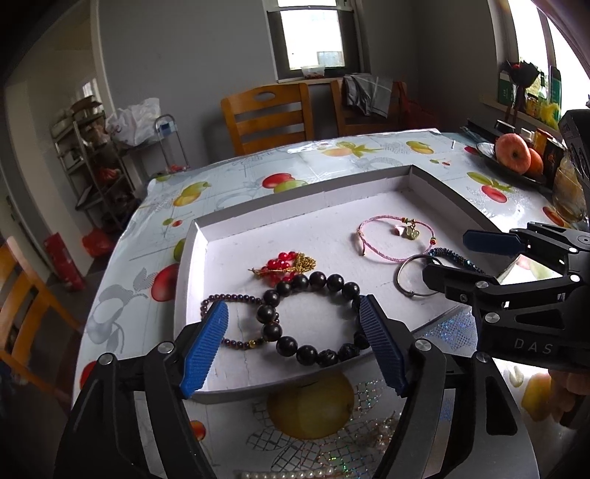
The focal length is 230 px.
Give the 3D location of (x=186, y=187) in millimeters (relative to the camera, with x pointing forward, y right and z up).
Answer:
(405, -217, 112)

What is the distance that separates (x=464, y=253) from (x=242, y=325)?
227mm

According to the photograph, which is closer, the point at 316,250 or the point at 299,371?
the point at 299,371

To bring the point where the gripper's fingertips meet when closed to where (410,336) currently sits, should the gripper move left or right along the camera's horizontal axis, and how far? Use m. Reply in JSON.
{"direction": "right", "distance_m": 0.047}

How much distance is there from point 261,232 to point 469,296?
0.215 m

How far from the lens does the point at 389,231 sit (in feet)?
0.757

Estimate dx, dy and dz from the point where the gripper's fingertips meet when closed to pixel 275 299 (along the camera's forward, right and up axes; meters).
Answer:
(0.038, -0.015, -0.007)

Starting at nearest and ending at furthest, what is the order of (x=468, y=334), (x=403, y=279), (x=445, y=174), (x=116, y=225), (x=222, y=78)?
(x=468, y=334)
(x=403, y=279)
(x=445, y=174)
(x=222, y=78)
(x=116, y=225)

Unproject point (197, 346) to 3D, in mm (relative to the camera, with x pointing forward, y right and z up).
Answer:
(77, -39, -40)

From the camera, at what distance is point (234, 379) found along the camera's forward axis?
0.136 m

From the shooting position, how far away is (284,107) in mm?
991

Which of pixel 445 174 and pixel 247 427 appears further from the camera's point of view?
pixel 445 174

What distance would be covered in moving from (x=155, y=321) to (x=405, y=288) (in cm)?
23.4

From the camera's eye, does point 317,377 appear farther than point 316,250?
No

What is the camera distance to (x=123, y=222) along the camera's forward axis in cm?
181.7

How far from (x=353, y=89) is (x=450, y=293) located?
3.624ft

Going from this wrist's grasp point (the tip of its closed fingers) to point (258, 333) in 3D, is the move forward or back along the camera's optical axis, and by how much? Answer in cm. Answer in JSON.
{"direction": "forward", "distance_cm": 3.2}

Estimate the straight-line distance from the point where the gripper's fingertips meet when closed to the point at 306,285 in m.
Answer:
0.055

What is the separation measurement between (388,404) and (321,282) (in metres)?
0.109

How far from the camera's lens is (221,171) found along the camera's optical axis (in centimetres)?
43.0

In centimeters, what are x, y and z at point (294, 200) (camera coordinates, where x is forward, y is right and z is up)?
(25.9, -0.1, 5.0)

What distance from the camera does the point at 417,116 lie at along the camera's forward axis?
916mm

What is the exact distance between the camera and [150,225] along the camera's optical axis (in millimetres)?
320

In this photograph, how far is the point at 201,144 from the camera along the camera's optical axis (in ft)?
3.518

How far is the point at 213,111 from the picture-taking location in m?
0.982

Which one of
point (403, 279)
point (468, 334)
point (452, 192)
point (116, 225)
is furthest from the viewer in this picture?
point (116, 225)

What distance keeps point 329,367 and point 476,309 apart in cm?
8.4
